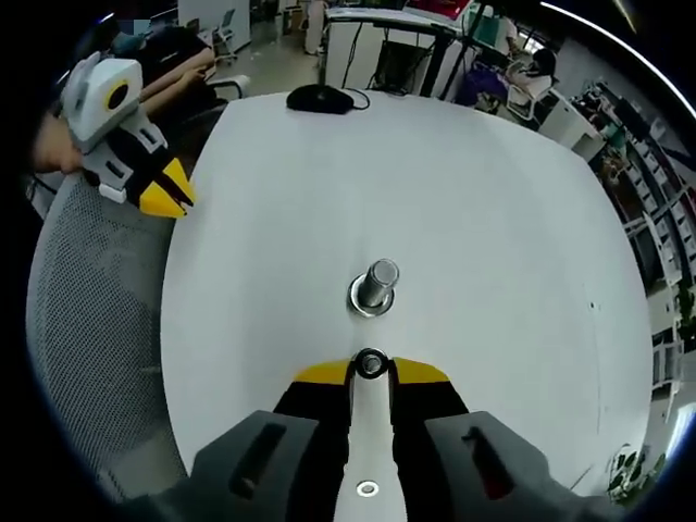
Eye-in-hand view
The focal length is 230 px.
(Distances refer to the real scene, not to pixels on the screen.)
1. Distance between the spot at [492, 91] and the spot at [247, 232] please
That's roughly 2.126 m.
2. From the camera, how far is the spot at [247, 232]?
About 0.213 m from the camera.
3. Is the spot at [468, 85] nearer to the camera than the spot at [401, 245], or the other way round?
The spot at [401, 245] is closest.
